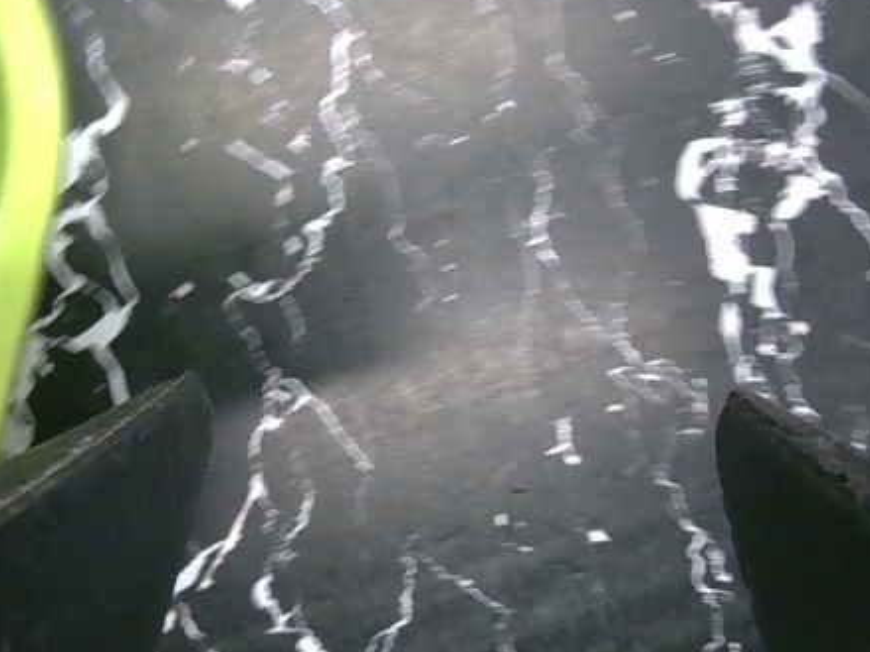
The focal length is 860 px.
Operator: How far ahead along the tool axis is the basket at pixel (12, 258) from the TCP in cm?
Robot: 1.9 cm.
Operator: Should you shift left or right to be lined up with the basket at pixel (12, 258)?
Robot: Left.
